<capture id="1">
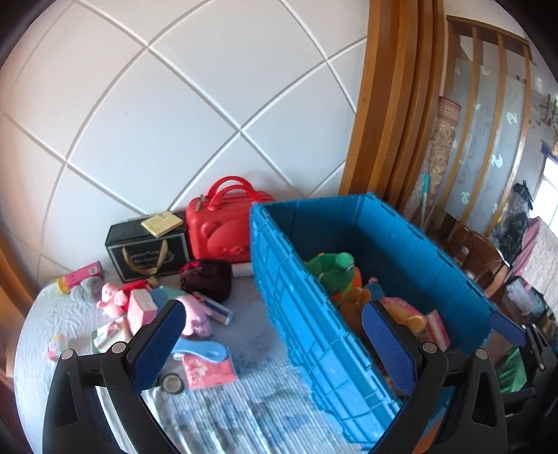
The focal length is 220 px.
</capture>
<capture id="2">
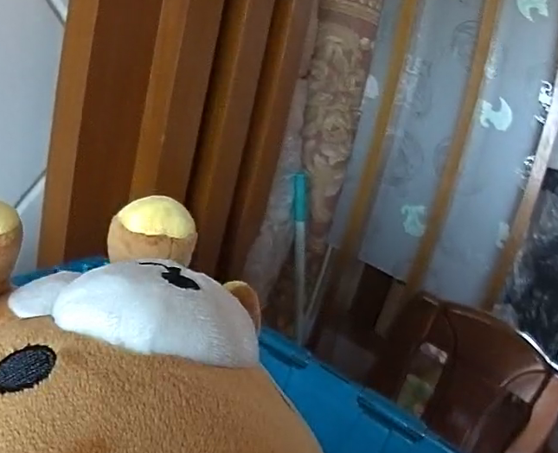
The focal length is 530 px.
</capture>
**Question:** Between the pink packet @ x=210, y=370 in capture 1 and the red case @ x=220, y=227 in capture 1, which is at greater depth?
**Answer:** The red case.

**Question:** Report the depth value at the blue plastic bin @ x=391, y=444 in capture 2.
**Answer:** 410 mm.

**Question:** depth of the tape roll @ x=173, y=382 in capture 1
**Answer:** 399 mm.

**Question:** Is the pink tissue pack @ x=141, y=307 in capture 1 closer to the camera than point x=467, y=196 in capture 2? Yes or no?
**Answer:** Yes.

